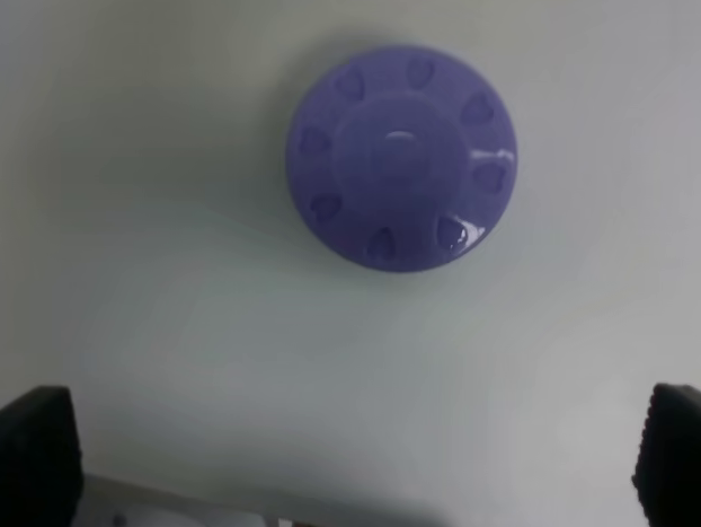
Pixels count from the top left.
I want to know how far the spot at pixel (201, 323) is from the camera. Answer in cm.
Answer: About 23.6 cm.
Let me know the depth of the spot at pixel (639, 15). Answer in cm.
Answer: About 22.1 cm.
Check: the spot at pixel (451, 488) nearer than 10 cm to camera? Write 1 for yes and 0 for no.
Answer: 0
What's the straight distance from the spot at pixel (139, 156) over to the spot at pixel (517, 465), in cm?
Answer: About 16.4 cm.
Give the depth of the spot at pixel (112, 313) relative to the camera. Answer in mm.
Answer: About 237 mm.
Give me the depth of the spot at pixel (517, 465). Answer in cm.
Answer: About 23.4 cm.
